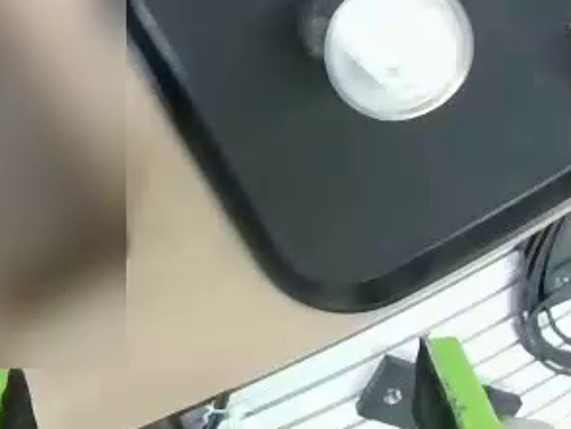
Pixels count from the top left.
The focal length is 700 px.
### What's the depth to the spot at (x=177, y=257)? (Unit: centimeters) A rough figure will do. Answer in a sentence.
The spot at (x=177, y=257) sits 40 cm from the camera.

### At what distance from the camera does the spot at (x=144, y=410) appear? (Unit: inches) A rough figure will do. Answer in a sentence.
Looking through the camera, the spot at (x=144, y=410) is about 17 in away.

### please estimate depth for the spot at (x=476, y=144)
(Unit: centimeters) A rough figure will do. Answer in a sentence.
Relative to the camera, the spot at (x=476, y=144) sits at a depth of 39 cm.

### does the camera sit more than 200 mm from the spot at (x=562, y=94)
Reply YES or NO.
YES

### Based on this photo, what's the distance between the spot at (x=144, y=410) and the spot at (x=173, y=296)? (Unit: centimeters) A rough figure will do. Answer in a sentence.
The straight-line distance between the spot at (x=144, y=410) and the spot at (x=173, y=296) is 9 cm.

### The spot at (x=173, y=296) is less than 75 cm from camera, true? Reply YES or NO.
YES

